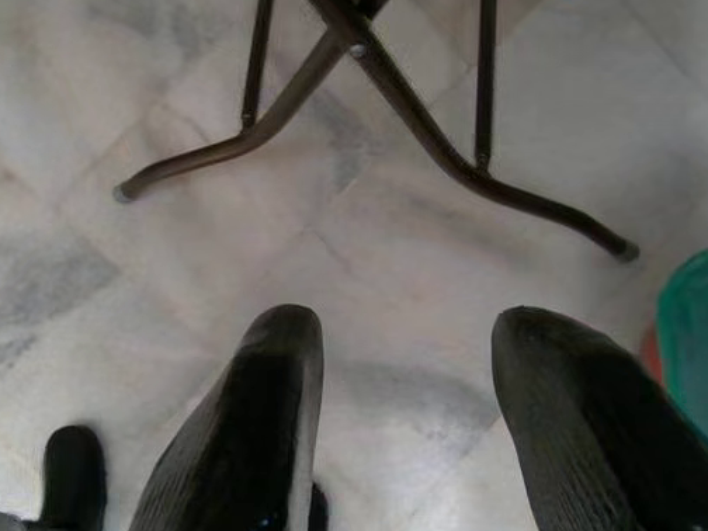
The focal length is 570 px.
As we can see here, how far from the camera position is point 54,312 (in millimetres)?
690

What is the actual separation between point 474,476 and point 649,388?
2.010 ft

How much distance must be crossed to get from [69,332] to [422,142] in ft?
1.60

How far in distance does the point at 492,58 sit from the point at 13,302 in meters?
0.64

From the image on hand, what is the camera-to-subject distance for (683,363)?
18.06 inches

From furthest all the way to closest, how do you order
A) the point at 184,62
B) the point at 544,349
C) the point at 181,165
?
the point at 184,62
the point at 181,165
the point at 544,349

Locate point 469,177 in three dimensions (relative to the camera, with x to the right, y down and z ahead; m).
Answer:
(0.111, -0.084, 0.559)

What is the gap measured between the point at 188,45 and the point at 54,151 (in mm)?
235

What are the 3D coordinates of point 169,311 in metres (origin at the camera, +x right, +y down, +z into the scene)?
(-0.228, 0.057, 0.684)

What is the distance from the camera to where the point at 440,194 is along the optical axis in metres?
0.71

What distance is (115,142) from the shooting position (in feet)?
2.46

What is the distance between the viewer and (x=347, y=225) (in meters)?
0.71

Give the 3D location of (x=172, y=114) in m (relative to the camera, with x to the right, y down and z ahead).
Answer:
(-0.246, -0.203, 0.757)

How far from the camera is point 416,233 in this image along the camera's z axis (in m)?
0.70

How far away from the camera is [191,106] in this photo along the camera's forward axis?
0.76m

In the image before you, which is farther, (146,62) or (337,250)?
(146,62)

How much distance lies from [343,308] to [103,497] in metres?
0.35

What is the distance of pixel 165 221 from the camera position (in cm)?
71.6

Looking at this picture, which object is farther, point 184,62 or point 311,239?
point 184,62

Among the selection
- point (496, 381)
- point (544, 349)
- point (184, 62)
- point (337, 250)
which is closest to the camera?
point (544, 349)

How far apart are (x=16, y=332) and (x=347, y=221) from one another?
1.442ft

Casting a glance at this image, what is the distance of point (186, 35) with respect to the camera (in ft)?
2.59

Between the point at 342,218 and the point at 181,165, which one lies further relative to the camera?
the point at 342,218
